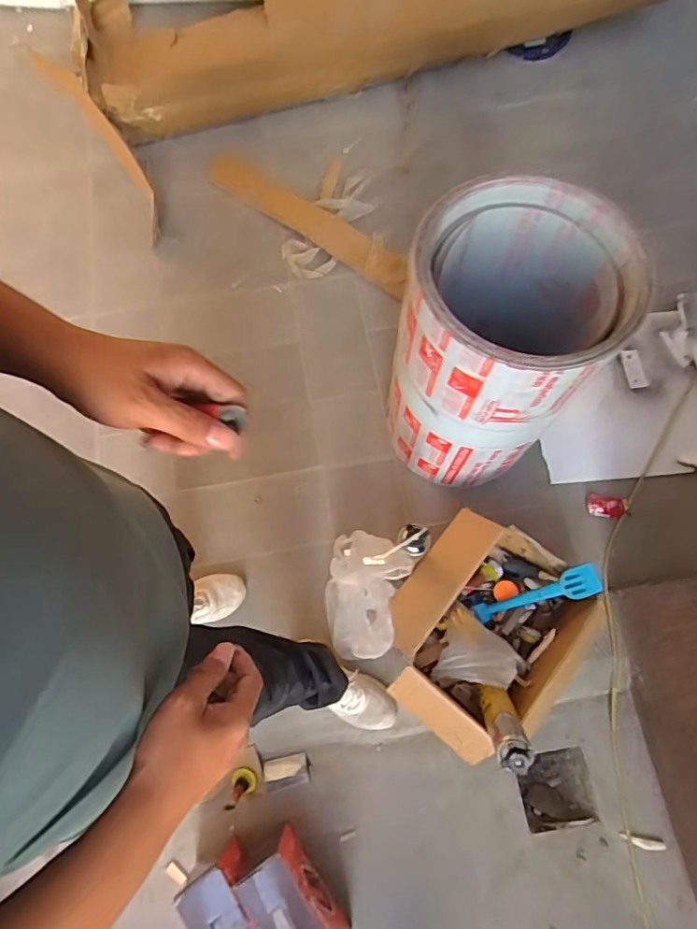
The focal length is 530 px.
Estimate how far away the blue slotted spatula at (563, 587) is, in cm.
120.0
